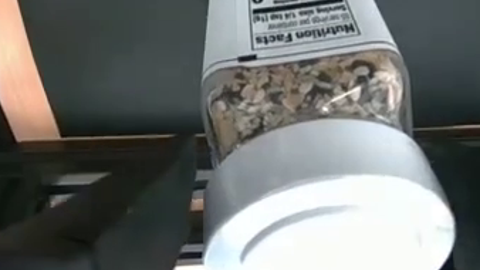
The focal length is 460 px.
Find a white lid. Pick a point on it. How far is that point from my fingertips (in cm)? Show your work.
Where the fingertips would meet: pixel (318, 152), depth ~ 10.9 cm
White lid: pixel (330, 220), depth ~ 7.1 cm
Forward = object depth - fingertip depth = 7.1 - 10.9 = -3.8 cm
Right of the fingertips ~ -0.2 cm
Down from the fingertips ~ 0.4 cm
Total distance = sqrt(forward**2 + right**2 + down**2) = sqrt((-3.8)**2 + (-0.2)**2 + 0.4**2) = 3.8 cm
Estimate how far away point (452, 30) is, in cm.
17.9
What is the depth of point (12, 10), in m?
0.160
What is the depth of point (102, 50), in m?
0.173
